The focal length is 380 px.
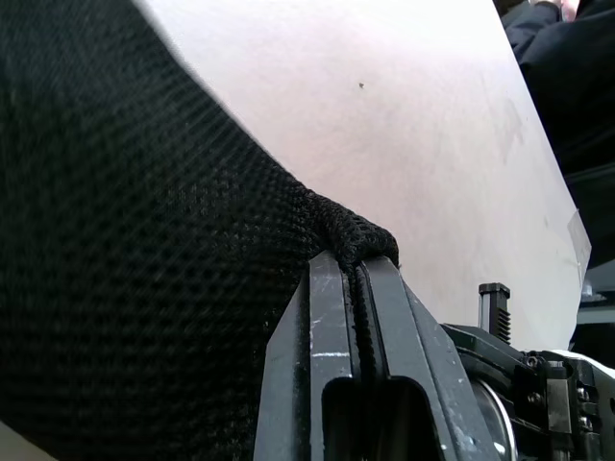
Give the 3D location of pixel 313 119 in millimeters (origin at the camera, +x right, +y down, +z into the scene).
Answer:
(3, -61, 206)

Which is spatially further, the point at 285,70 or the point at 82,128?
the point at 285,70

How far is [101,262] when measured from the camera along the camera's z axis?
0.08 meters

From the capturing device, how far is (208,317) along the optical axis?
0.282 ft

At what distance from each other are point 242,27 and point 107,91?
11.8 cm

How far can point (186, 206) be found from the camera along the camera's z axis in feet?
0.30

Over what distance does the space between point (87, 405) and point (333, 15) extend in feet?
0.81

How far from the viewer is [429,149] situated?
0.922ft

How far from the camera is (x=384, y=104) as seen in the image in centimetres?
25.7

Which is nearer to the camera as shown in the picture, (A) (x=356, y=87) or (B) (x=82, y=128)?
(B) (x=82, y=128)

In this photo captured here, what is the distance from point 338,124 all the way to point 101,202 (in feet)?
0.53

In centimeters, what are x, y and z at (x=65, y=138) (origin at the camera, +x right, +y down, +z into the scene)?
(-5.3, -2.0, 8.2)

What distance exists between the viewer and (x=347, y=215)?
9.4 centimetres

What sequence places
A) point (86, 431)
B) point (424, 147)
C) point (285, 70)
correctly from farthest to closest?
1. point (424, 147)
2. point (285, 70)
3. point (86, 431)

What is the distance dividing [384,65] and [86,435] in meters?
0.27

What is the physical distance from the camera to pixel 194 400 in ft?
0.26

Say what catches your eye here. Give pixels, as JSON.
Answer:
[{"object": "mesh fabric", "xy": [124, 240]}]

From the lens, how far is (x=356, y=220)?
0.09 m
